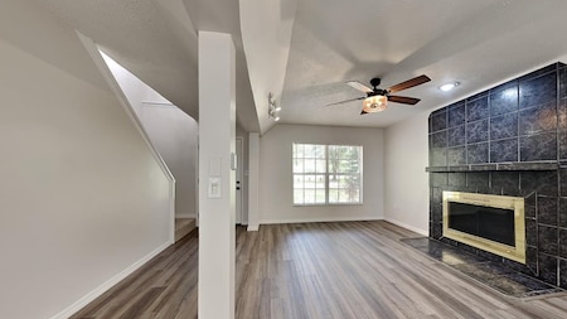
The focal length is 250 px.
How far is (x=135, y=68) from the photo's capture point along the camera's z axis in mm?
2563

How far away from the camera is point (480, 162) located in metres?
3.24

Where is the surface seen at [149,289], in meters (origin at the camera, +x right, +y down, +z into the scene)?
(-1.32, 1.32, 2.52)

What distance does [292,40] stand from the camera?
2.18 metres

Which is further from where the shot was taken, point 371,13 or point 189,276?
point 189,276

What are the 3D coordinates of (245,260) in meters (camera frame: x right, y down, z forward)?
(-0.49, 1.37, 3.29)

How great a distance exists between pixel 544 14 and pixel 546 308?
94.0 inches

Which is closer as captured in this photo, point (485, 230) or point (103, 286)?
point (103, 286)

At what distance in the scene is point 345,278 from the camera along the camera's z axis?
2.61m

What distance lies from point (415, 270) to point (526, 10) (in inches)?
103

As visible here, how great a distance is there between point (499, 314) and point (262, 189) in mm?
4527

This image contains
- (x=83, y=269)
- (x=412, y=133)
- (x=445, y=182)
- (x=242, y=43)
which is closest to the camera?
(x=242, y=43)

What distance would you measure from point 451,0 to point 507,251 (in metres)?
3.01

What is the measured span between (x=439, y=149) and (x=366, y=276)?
2.73 m

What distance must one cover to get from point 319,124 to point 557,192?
406 cm

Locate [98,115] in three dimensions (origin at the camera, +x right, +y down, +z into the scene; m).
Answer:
(-1.65, -0.38, 2.44)

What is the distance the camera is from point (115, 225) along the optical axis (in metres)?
2.68

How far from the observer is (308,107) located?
4.28 metres

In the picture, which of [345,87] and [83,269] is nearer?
[83,269]

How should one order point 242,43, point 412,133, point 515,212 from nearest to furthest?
point 242,43, point 515,212, point 412,133

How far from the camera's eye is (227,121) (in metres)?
1.51

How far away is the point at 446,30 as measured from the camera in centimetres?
199

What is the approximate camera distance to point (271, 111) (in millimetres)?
3827
